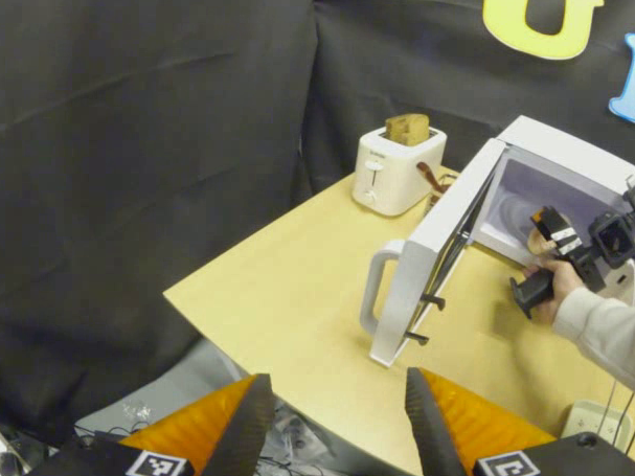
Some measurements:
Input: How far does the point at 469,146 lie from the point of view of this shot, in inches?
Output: 36.1 inches
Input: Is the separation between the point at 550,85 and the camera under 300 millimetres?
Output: no
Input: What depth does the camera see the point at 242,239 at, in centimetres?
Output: 110.0 centimetres
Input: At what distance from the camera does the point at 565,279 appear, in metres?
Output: 0.336 metres
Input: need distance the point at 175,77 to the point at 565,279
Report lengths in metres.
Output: 0.891 metres
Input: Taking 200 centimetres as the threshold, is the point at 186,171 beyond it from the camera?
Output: no
